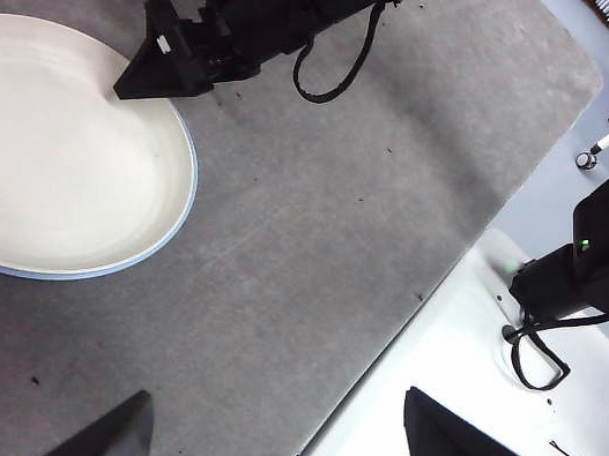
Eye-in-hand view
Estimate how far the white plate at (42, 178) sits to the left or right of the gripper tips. Left by 0.16 metres.
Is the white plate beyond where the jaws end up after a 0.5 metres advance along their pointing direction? No.
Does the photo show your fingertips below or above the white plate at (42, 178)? Below.
